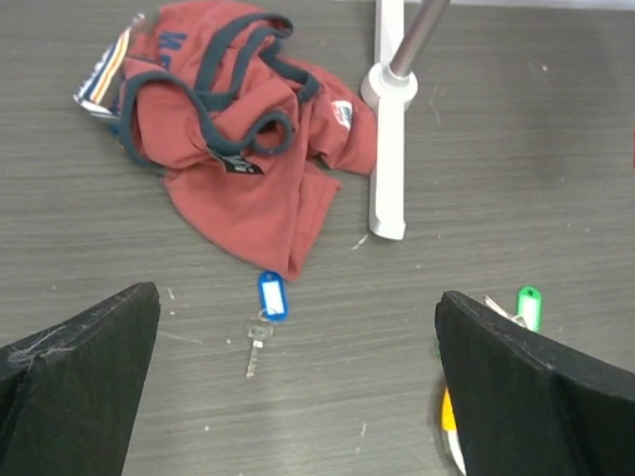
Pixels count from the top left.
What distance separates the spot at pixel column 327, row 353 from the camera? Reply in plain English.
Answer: Close to 43.4 cm.
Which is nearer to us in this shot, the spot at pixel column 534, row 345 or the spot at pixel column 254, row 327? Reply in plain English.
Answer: The spot at pixel column 534, row 345, by the look of it.
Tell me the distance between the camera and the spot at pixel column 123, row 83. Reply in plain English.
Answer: It's about 43.3 cm away.
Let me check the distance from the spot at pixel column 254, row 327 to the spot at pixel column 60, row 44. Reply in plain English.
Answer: roughly 37.3 cm
